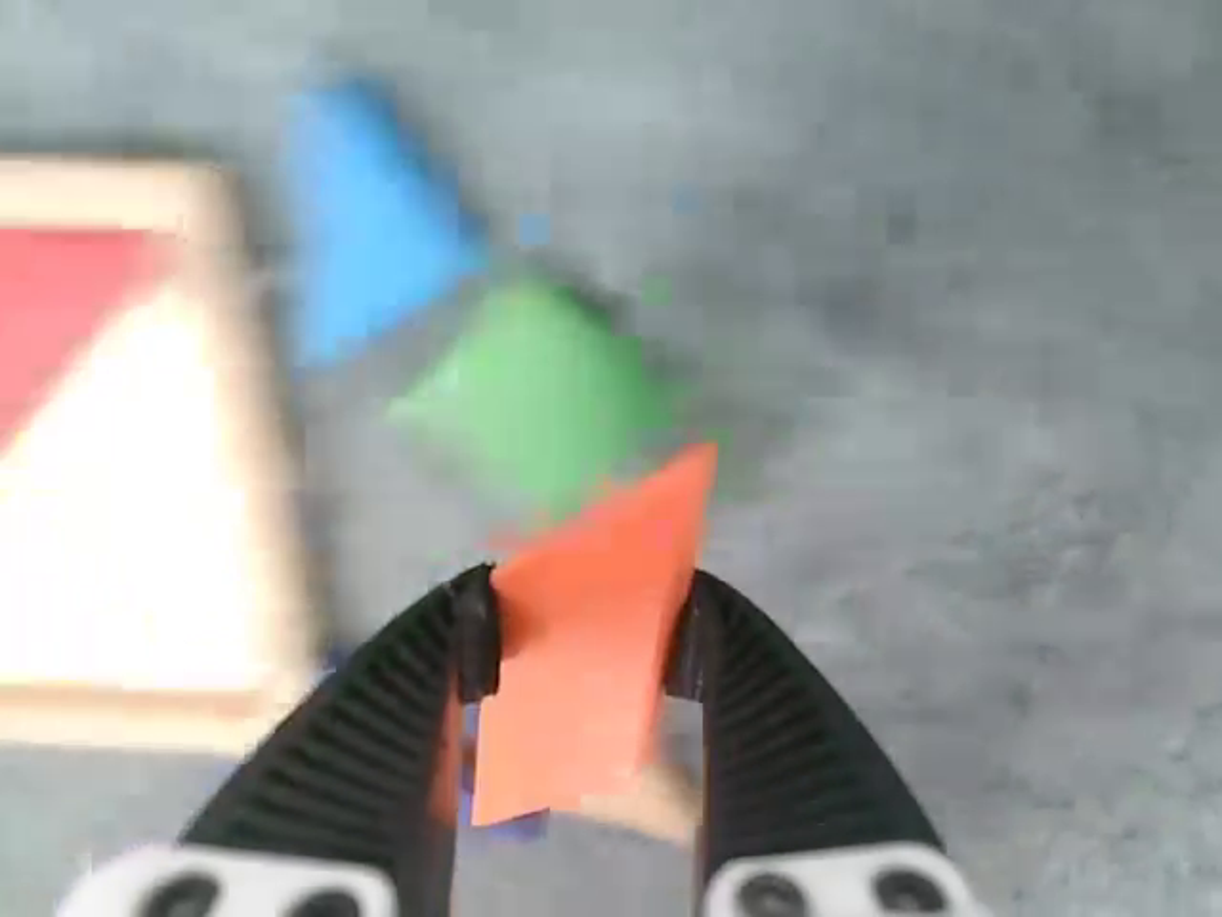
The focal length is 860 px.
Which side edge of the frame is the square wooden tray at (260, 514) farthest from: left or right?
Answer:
right
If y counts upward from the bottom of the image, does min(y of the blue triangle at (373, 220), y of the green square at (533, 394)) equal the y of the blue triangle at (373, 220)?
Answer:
no
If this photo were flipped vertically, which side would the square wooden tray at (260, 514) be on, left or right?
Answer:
left
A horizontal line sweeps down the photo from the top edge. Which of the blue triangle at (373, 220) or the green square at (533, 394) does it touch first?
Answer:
the blue triangle
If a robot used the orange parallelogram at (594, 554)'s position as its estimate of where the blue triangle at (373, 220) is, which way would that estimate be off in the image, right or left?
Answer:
right
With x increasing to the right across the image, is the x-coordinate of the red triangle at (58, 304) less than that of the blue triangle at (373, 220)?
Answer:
yes
